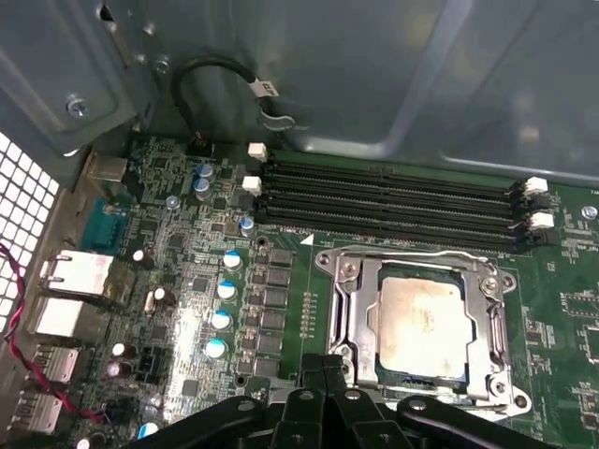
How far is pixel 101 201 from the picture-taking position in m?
0.18

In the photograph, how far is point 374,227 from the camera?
0.19 metres

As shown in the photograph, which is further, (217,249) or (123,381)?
(217,249)

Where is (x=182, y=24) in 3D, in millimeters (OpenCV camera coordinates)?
(-45, -80, 145)

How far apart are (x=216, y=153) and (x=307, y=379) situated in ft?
0.43

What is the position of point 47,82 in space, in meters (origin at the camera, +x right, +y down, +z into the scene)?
(-0.083, -0.048, 0.121)

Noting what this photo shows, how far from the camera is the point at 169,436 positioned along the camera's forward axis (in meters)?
0.09

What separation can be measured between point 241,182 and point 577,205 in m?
0.19

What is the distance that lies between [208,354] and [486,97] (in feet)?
0.54

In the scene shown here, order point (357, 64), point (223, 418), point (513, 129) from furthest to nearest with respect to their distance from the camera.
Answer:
1. point (513, 129)
2. point (357, 64)
3. point (223, 418)

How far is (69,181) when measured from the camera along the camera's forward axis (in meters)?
0.16

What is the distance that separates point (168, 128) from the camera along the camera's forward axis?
20.3 cm

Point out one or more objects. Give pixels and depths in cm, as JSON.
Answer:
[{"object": "motherboard", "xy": [179, 235], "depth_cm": 18.8}]

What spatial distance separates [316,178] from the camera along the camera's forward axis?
20.2cm

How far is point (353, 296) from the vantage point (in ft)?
0.58

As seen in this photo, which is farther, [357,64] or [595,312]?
[595,312]

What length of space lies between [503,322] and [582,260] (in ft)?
0.21

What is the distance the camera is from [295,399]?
4.31 inches
